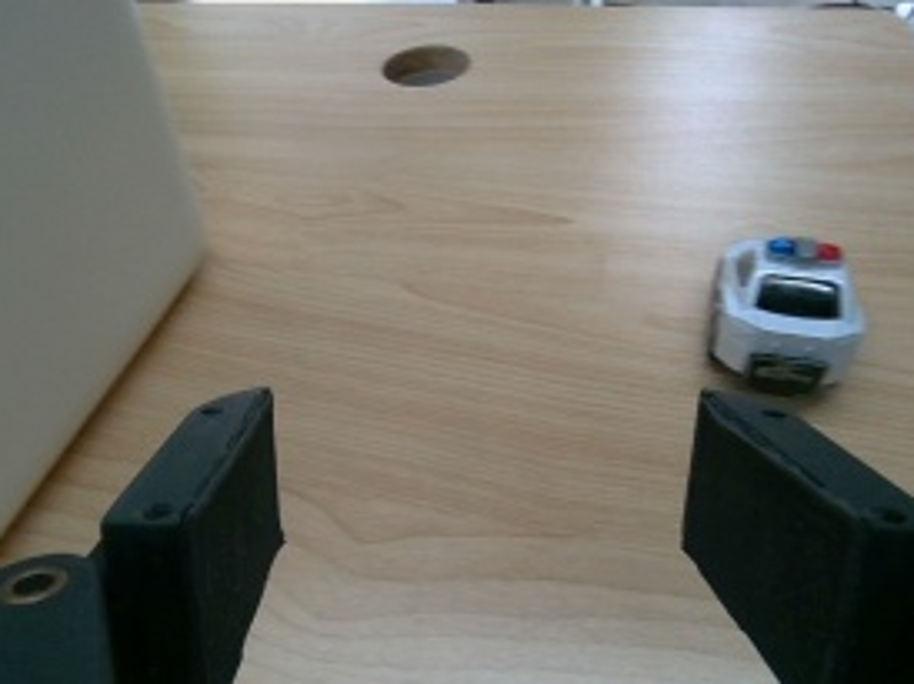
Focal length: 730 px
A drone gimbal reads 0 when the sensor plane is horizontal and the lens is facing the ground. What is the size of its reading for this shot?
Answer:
~45°
